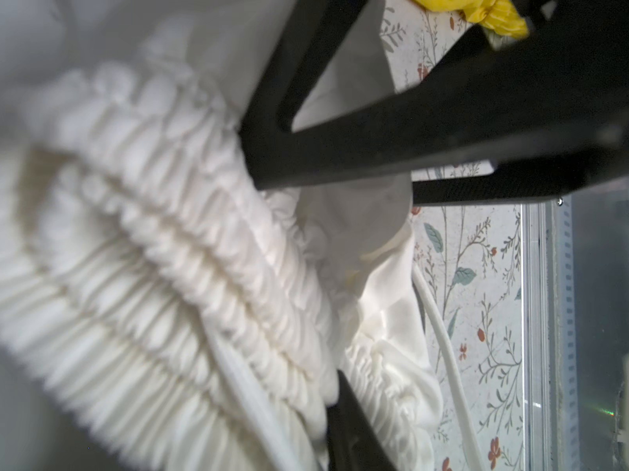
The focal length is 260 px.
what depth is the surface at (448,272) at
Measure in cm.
18.1 cm
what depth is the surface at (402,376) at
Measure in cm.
10.9 cm
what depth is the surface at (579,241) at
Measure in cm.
33.8 cm
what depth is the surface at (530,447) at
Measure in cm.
23.7 cm
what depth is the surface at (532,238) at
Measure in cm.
26.7 cm
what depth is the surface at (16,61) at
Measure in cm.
5.9 cm
